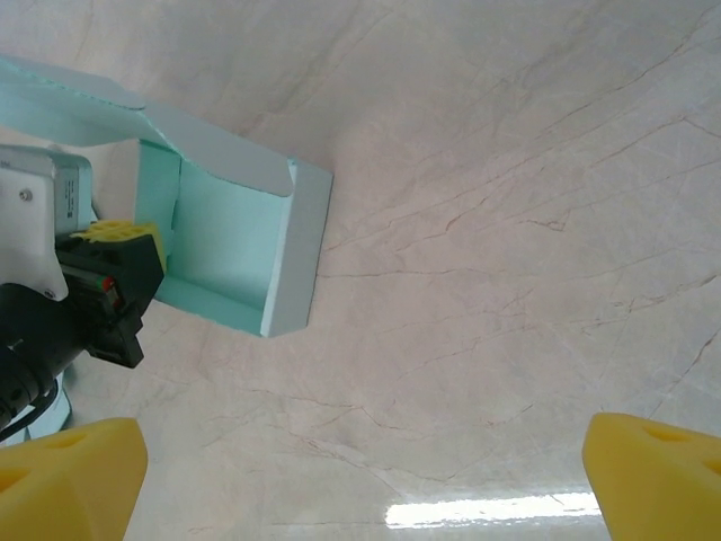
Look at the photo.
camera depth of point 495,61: 0.224 m.
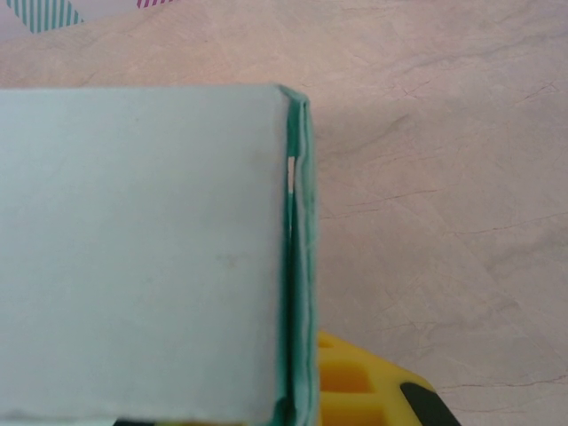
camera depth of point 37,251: 0.066 m.
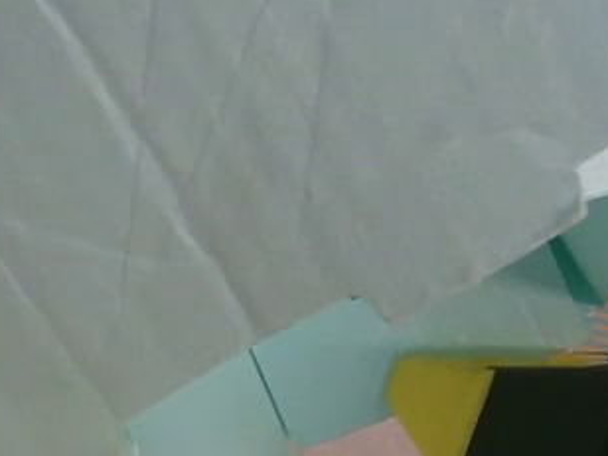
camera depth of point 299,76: 0.068 m.
